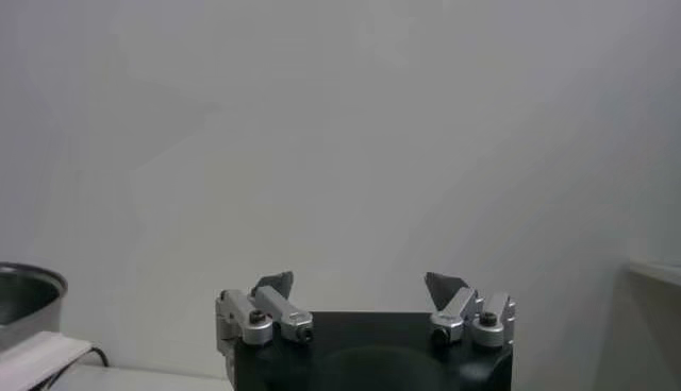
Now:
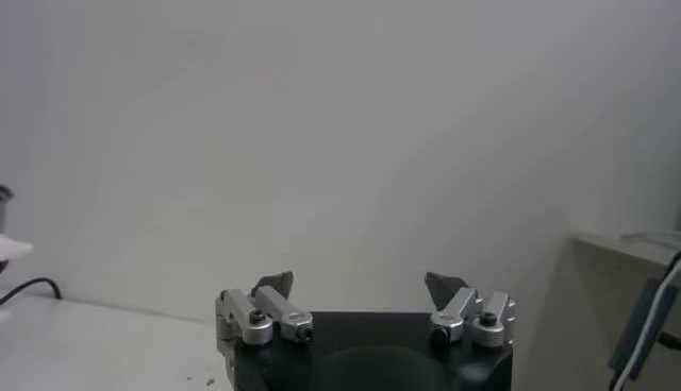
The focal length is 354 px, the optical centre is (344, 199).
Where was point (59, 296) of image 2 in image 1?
[106, 365]
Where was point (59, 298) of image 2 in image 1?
[106, 366]
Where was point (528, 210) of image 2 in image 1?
[573, 243]
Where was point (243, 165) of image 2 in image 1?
[277, 220]
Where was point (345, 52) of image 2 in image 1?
[369, 101]
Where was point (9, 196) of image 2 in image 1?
[64, 286]
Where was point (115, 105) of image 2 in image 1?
[150, 173]
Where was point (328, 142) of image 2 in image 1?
[360, 192]
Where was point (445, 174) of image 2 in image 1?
[482, 213]
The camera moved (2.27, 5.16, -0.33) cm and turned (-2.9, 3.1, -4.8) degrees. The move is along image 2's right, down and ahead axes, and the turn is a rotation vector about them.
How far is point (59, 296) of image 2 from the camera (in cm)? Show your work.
Match in image 1: (106, 365)
Lens distortion: small
Without the rotation = (106, 365) rotated by (2.9, -3.1, 4.8) degrees = (70, 328)
Disparity in y = 328 - 296 = 32 px
Pixels from centre = 328 - 199 = 129 px
Depth = (focal length * move down - pixels from centre * move ahead) / disparity = (354 * 5.16 - 129 * (-0.33)) / 32 = (1826.64 - (-42.57)) / 32 = 1869.21 / 32 = 58.4 cm
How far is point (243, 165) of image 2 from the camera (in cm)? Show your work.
Match in image 1: (277, 220)
Lens distortion: small
Without the rotation = (277, 220) rotated by (2.9, -3.1, 4.8) degrees = (256, 196)
Disparity in y = 196 - 165 = 31 px
Pixels from centre = 196 - 199 = -3 px
Depth = (focal length * move down - pixels from centre * move ahead) / disparity = (354 * 5.16 - (-3) * (-0.33)) / 31 = (1826.64 - 0.99) / 31 = 1825.65 / 31 = 58.9 cm
